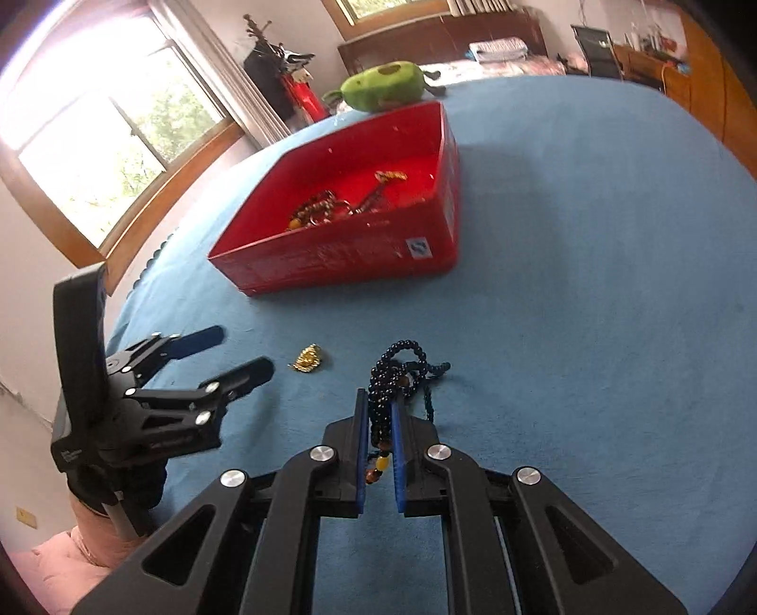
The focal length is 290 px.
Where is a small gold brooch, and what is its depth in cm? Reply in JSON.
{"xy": [308, 360], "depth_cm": 22.5}
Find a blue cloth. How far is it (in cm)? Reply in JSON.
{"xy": [592, 284], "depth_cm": 16.5}
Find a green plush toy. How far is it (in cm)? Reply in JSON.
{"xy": [383, 88], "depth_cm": 44.5}
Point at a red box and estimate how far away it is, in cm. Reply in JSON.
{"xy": [331, 258], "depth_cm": 23.1}
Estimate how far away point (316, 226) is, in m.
0.204
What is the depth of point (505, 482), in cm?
6.8
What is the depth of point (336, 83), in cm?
208.4
